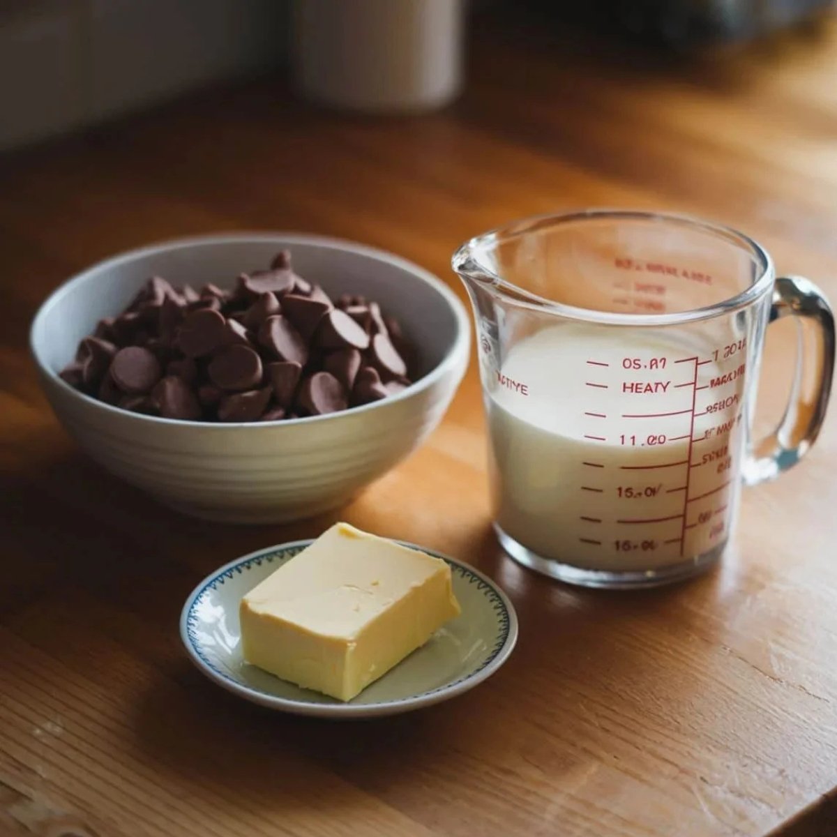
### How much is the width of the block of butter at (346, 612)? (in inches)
1.9

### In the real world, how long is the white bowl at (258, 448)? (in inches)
5.5

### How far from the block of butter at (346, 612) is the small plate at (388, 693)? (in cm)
2.8

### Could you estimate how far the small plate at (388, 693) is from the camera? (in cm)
67.2

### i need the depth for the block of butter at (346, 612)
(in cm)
67.1

